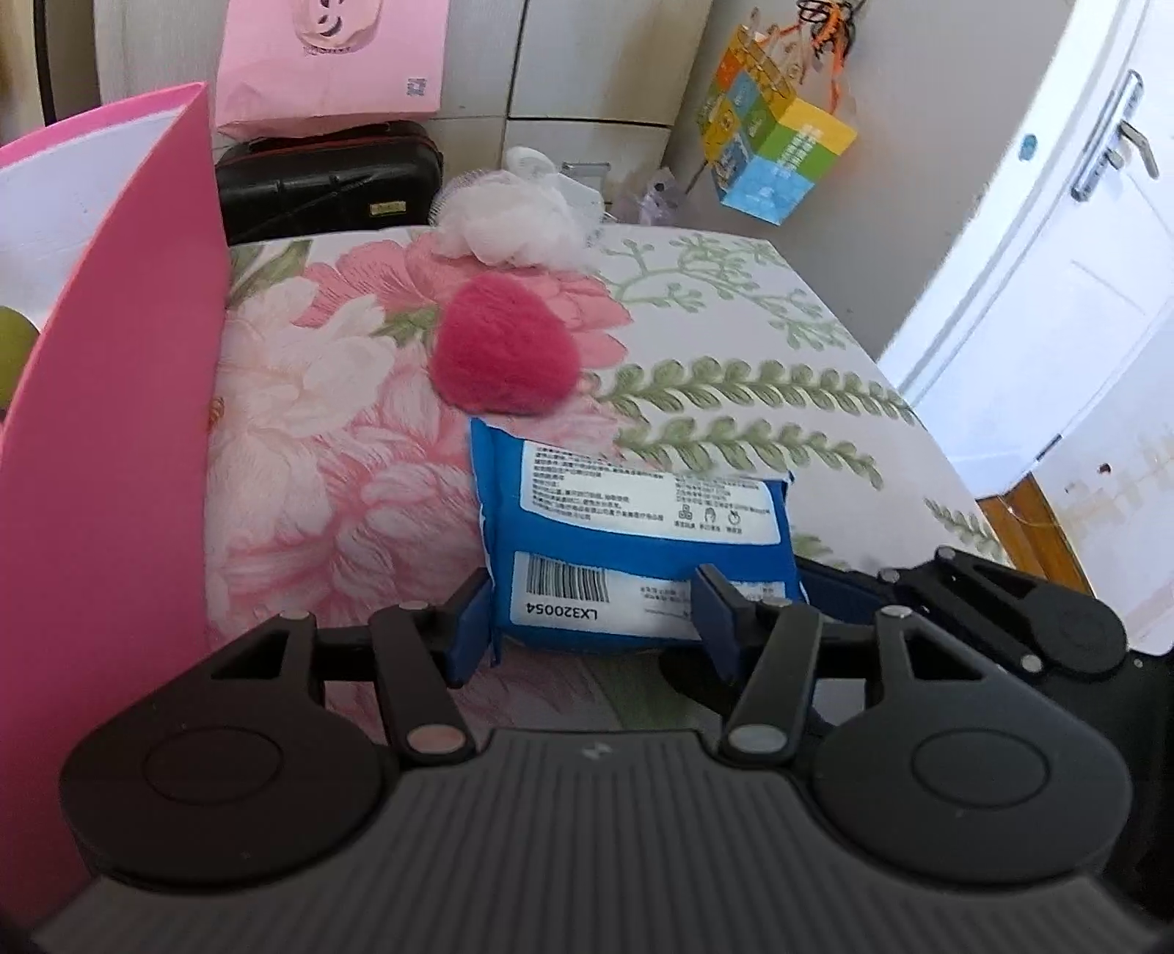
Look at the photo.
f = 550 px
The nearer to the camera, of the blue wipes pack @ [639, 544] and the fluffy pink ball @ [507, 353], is the blue wipes pack.
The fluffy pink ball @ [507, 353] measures 6.0 cm across.
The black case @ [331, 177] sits 58.2 cm from the camera.
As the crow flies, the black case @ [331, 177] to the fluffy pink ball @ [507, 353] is 58.3 cm.
